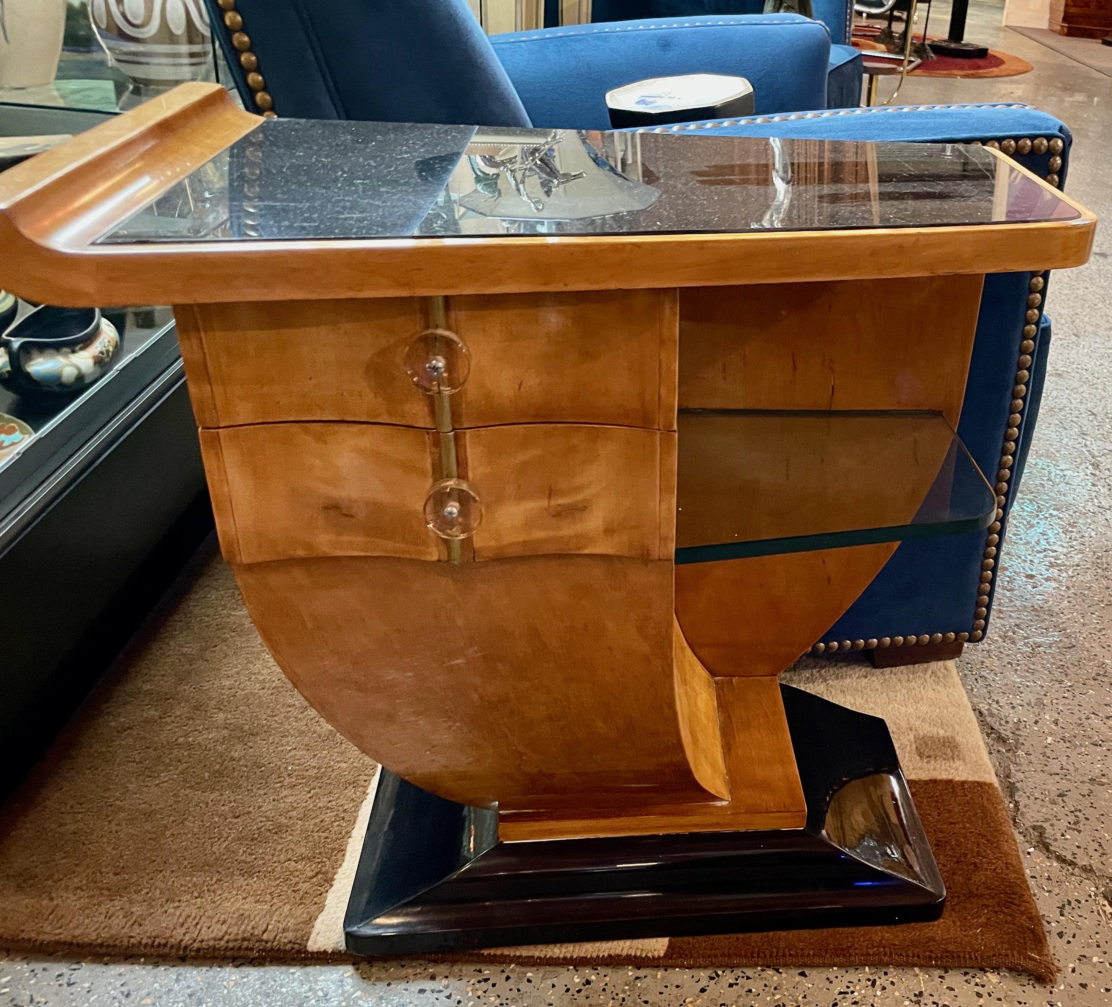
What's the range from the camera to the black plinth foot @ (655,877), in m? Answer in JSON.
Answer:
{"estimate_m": 1.68}
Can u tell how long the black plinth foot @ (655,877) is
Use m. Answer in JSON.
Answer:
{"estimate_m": 0.66}
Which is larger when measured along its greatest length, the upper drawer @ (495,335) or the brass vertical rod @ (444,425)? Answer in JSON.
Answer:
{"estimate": "upper drawer"}
